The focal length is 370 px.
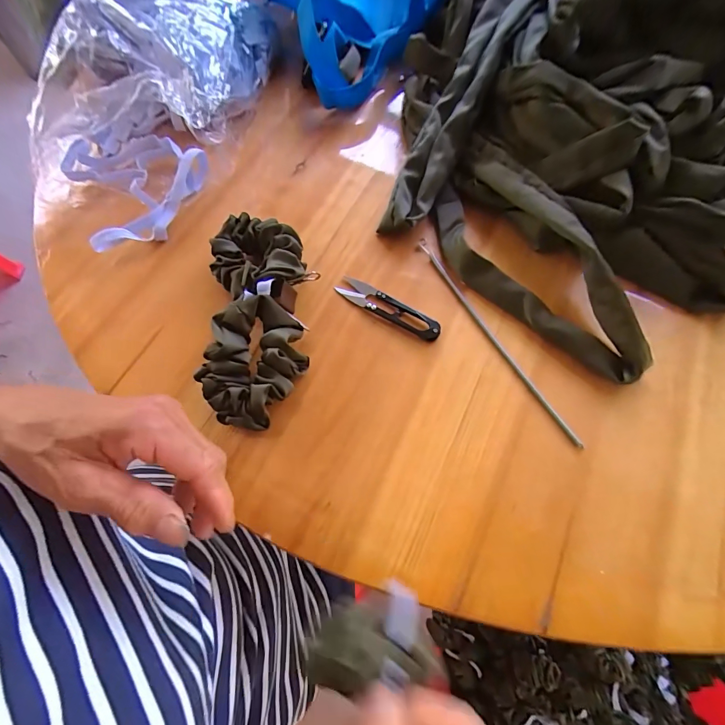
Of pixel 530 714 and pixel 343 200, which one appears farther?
pixel 530 714

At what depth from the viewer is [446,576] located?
24.6cm

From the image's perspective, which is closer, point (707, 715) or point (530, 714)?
point (530, 714)

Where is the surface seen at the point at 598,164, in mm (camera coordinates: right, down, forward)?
(199, -167, 312)

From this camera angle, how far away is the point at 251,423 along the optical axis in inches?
10.85

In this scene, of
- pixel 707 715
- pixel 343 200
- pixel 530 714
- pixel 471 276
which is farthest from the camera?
pixel 707 715

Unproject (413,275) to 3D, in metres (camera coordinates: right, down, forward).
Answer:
(0.048, -0.082, 0.349)

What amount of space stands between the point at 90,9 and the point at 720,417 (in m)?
0.75

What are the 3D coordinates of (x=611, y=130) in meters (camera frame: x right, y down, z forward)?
(0.203, -0.188, 0.301)

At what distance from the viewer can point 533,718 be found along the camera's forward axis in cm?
58.1

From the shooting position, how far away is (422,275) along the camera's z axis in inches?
13.80

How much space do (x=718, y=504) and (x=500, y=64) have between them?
421 millimetres

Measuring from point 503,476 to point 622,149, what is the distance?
11.21 inches

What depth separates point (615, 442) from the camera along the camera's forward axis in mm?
275

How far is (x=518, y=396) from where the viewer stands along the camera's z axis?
0.29 metres

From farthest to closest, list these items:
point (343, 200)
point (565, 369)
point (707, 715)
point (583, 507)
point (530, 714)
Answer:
1. point (707, 715)
2. point (530, 714)
3. point (343, 200)
4. point (565, 369)
5. point (583, 507)

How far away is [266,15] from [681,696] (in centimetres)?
127.2

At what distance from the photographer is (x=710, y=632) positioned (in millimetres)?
223

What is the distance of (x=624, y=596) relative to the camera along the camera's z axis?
23.5 centimetres

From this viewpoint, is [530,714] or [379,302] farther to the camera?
[530,714]

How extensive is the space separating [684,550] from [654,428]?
8.1 cm

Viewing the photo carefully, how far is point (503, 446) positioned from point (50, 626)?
278mm

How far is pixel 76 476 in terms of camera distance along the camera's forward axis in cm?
17.4
